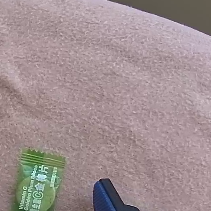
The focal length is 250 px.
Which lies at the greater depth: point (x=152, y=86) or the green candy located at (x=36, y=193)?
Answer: Point (x=152, y=86), I'd say.
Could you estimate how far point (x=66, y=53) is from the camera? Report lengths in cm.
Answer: The camera is 15.9cm from point (x=66, y=53).
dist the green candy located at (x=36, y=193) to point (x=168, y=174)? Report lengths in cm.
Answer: 7.5cm or so.
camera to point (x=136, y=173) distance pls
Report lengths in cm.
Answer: I'd estimate 13.5cm.
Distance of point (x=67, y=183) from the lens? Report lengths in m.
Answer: The depth is 0.130m.
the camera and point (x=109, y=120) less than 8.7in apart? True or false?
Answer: true
